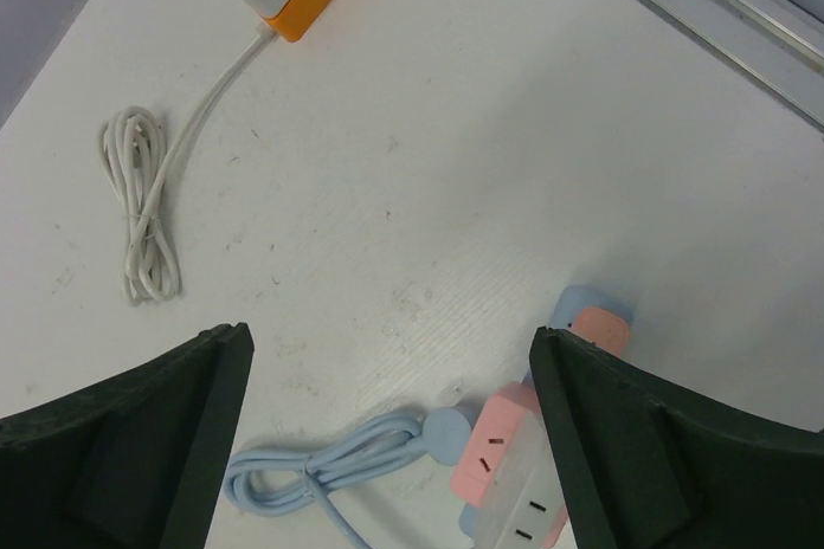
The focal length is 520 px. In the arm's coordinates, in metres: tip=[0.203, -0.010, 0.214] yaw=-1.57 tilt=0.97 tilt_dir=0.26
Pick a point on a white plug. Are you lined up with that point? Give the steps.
White plug: pixel (522, 501)
Spot straight below the gripper: (507, 312)
Gap right in the picture ≈ 0.028 m
Gap up in the picture ≈ -0.072 m
Picture right, in the arm's axes = (cos(yaw), sin(yaw)) = (cos(-1.57), sin(-1.57)) = (0.001, -1.000)
Picture up, in the arm's axes = (-sin(yaw), cos(yaw)) = (1.000, 0.001)
Move = gap right * picture right + gap up * picture up = 0.028 * (0.001, -1.000) + (-0.072) * (1.000, 0.001) = (-0.072, -0.028) m
Goal = tip + move = (0.203, -0.010) + (-0.072, -0.028) = (0.131, -0.038) m
Length of the move = sqrt((-0.072)^2 + (-0.028)^2) = 0.077 m
Lined up (within 0.02 m)? 0.077 >= 0.02, so no
